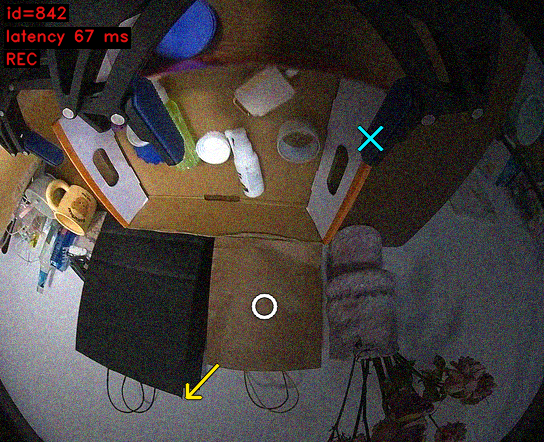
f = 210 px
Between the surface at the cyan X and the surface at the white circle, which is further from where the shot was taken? The surface at the white circle.
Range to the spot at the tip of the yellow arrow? Approximately 27.9 centimetres.
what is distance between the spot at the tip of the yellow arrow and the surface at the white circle Approximately 25.5 centimetres.
